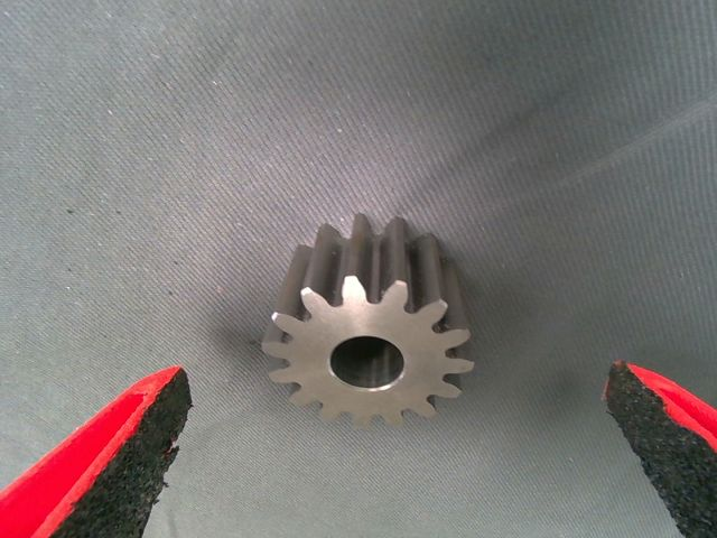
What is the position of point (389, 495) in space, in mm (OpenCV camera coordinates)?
(10, 79, 155)

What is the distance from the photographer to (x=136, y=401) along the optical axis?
0.081 m

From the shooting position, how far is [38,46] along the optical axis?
7.6 cm

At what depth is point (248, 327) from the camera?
0.370 ft

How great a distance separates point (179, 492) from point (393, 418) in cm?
11.1

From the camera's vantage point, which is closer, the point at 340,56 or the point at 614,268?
the point at 340,56

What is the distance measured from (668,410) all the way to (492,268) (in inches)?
1.67

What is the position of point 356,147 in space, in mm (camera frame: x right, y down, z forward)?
(-1, -25, 85)

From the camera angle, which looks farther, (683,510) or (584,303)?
(584,303)

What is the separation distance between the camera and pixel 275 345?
3.28 inches

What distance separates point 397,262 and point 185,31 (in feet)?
0.180

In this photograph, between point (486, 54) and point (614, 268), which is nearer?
point (486, 54)

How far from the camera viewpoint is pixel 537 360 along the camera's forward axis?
0.375 ft

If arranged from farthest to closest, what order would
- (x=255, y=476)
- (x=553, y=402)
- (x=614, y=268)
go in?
(x=255, y=476) > (x=553, y=402) > (x=614, y=268)

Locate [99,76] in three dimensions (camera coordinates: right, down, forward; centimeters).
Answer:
(-4.8, -3.7, 7.9)

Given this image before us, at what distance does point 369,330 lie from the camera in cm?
8.0

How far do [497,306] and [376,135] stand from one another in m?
0.051

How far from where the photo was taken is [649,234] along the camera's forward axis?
3.66 inches

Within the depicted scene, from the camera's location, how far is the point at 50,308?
11.0cm

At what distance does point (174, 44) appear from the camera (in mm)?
76

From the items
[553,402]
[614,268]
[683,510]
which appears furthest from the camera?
[553,402]

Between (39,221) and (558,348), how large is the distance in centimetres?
12.9

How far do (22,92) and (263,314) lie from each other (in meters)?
0.066
